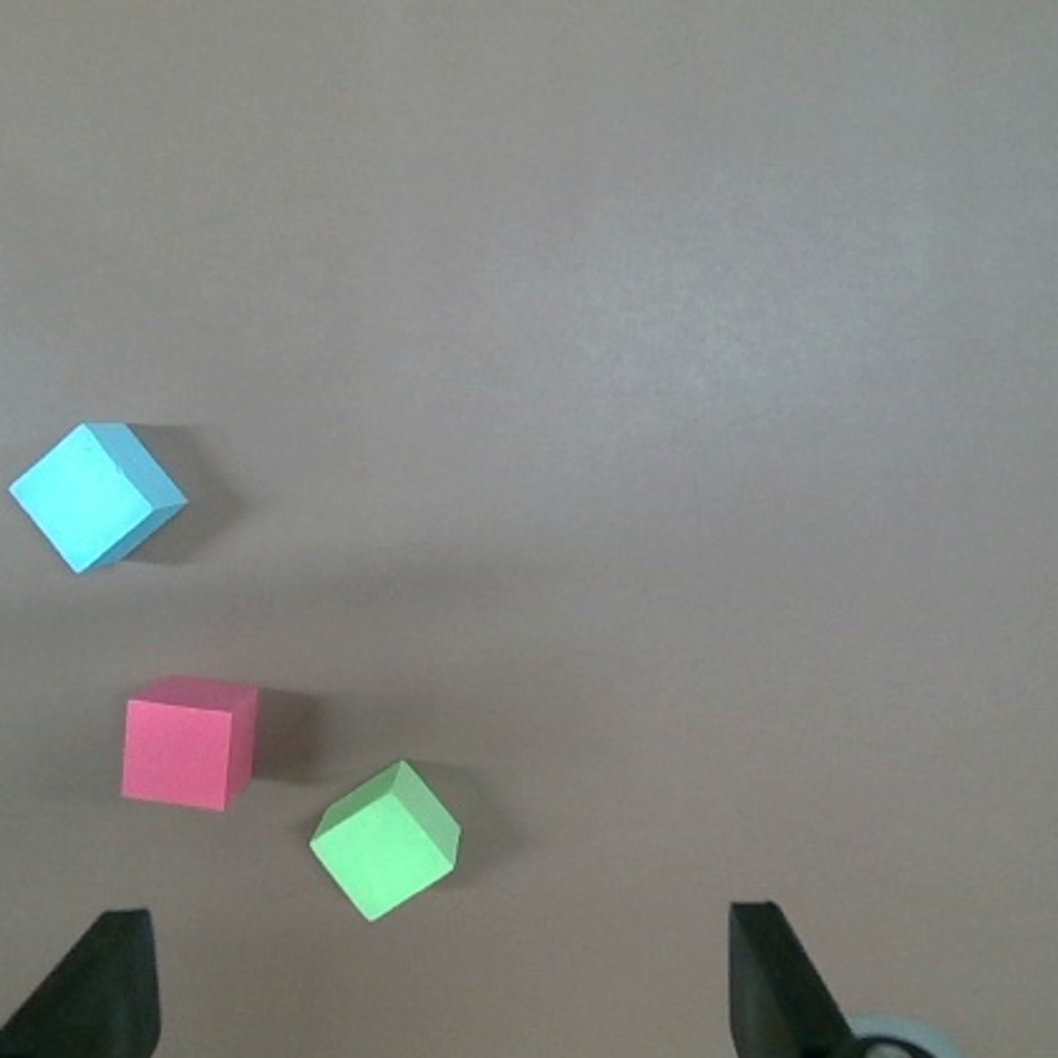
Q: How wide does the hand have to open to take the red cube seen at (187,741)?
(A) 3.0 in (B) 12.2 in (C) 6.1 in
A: (A) 3.0 in
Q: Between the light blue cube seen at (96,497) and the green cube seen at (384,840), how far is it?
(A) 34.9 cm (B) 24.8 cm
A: (B) 24.8 cm
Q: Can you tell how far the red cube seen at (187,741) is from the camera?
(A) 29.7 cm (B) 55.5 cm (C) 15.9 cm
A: (B) 55.5 cm
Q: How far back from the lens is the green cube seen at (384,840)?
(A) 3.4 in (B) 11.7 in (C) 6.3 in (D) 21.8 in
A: (D) 21.8 in
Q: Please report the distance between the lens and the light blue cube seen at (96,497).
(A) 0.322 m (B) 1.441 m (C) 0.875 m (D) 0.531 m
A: (D) 0.531 m
